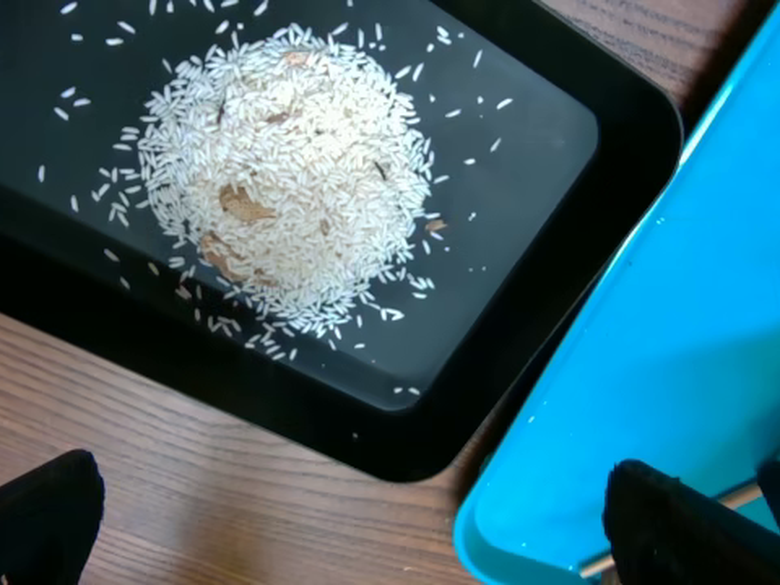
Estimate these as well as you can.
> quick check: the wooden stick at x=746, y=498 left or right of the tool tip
Right, as far as I can tell.
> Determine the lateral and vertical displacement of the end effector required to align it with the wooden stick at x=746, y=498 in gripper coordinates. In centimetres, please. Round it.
Shift 22 cm right and 16 cm down.
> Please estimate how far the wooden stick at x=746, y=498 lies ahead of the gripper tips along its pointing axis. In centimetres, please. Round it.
Something like 14 cm.
